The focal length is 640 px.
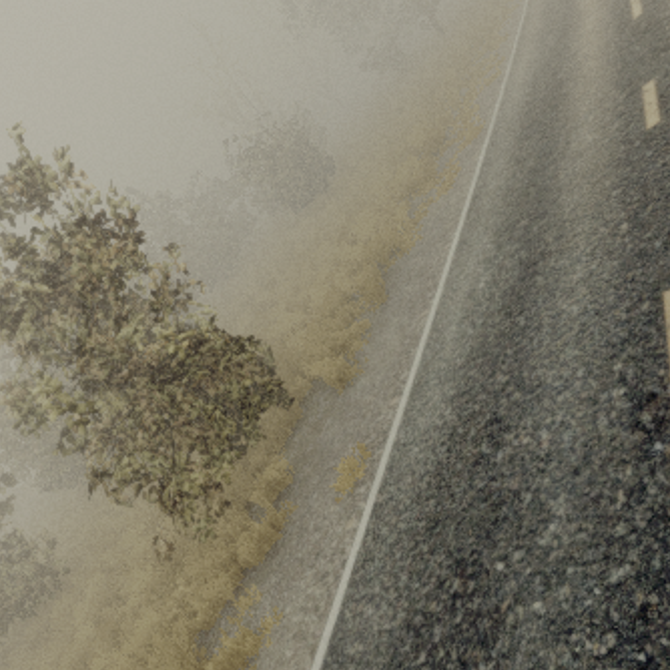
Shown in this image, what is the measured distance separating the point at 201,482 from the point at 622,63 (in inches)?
367

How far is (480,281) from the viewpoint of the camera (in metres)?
9.05

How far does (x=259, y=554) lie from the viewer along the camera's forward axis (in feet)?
28.8

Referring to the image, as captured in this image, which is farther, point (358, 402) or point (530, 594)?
point (358, 402)

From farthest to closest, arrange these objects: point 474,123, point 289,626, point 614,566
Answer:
1. point 474,123
2. point 289,626
3. point 614,566

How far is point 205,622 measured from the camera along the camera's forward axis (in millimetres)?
8529

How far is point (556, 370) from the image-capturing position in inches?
243

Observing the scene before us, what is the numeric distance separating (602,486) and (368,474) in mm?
3709

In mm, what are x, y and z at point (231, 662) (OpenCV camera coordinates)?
(-1180, 3664, 7334)

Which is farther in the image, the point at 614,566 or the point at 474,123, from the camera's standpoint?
the point at 474,123

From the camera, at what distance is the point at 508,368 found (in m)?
6.89

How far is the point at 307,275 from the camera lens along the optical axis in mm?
18359

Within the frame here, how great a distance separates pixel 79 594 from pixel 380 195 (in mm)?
12434

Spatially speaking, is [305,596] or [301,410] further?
[301,410]

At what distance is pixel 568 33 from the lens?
14.8m

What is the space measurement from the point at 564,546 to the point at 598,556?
30 cm

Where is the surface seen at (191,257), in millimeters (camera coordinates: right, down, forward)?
(-7498, -4062, 32769)

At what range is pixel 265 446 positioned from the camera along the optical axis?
11.6 meters

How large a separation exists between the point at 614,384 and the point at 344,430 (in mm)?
4894

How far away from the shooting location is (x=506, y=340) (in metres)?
7.33

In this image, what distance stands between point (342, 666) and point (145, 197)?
29.8 meters

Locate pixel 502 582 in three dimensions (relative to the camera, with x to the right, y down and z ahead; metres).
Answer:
(1.22, 1.81, 4.89)

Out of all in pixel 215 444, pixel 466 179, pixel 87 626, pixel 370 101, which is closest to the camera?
pixel 215 444
